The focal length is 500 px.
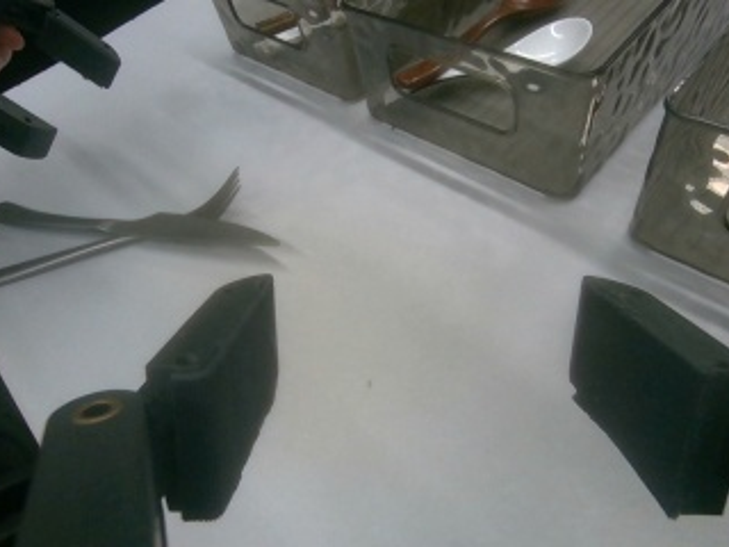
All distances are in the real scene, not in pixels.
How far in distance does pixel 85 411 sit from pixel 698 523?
197 mm

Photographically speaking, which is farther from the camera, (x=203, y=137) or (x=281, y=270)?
(x=203, y=137)

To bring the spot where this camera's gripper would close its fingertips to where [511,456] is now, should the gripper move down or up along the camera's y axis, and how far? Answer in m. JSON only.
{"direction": "down", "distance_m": 0.064}

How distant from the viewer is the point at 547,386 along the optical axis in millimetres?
207

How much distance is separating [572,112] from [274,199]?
6.90 inches

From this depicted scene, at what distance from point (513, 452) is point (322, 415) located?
82mm

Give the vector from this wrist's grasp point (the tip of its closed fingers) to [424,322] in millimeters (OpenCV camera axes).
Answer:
(17, 15, 124)

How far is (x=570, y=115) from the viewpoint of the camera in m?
0.218

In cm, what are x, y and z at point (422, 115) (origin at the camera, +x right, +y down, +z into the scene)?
(3.4, -9.3, 28.9)

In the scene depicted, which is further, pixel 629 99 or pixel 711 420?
pixel 629 99

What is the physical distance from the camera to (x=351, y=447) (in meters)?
0.209

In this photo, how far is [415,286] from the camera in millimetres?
249

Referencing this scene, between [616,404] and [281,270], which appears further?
[281,270]

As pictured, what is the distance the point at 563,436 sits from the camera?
19.4cm

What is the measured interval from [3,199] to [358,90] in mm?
268

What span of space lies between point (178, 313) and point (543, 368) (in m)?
0.188

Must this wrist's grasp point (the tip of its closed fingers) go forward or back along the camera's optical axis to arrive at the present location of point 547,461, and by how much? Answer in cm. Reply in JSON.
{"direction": "forward", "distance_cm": 7.8}

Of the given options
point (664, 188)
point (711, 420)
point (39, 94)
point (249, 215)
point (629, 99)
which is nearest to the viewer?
point (711, 420)

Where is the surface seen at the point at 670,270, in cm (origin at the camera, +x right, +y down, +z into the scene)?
(14.3, -0.2, 22.5)

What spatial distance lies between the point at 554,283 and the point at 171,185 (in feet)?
0.821

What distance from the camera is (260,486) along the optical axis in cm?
20.8

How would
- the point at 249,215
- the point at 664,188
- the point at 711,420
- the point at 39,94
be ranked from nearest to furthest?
the point at 711,420 < the point at 664,188 < the point at 249,215 < the point at 39,94

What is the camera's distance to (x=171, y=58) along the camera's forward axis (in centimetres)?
43.7

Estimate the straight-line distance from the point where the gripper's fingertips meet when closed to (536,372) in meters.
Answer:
0.122

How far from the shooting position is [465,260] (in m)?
0.252

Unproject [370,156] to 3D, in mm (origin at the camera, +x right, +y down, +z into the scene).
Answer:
(4, -74, 312)

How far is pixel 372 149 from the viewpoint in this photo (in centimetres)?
31.5
